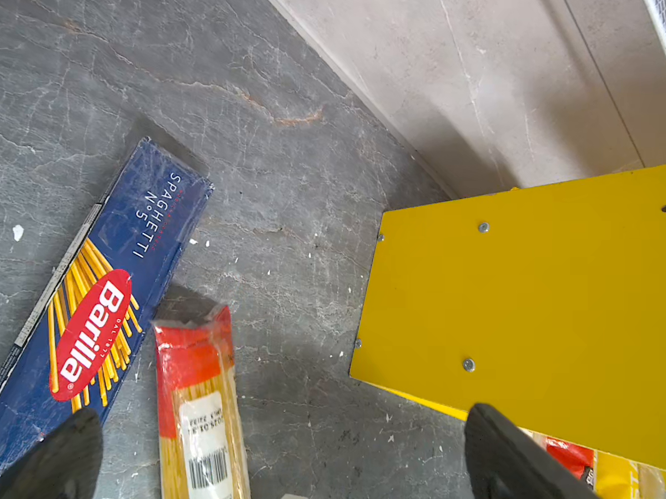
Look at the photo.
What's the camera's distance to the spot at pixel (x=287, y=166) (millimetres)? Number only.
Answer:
406
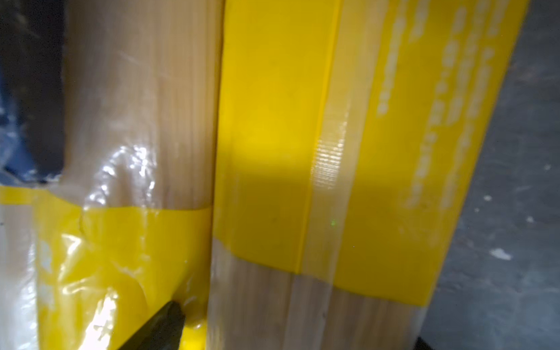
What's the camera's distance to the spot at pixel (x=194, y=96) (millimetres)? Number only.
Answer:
69
